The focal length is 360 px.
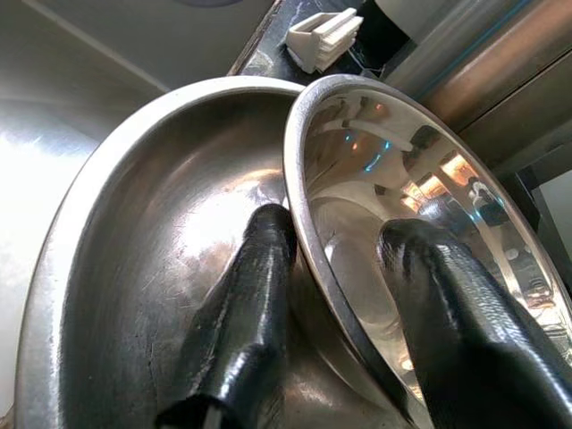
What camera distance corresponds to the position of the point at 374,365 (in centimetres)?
7.4

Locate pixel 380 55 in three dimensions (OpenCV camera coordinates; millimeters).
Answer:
(77, -124, 296)

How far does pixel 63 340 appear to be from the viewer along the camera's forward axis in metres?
0.067

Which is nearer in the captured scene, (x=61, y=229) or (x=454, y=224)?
(x=61, y=229)

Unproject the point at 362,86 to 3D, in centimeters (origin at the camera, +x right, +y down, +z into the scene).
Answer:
(2.8, -4.4, 13.3)

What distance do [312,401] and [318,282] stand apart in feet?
0.174

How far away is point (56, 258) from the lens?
0.071 meters

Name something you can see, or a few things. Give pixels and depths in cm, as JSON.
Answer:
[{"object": "wider steel basin", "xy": [134, 250], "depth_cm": 9.9}]

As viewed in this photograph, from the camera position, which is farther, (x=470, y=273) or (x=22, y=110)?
(x=22, y=110)

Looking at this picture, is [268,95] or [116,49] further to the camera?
[116,49]

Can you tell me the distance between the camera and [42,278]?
68 millimetres

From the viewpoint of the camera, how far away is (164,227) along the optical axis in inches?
4.33

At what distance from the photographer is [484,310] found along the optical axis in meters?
0.060

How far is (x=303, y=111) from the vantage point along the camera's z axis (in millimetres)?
108

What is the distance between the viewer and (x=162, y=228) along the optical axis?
0.357ft

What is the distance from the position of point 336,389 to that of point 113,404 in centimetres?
6.4

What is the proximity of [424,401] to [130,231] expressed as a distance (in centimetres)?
8.2

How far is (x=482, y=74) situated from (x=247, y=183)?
0.157 m
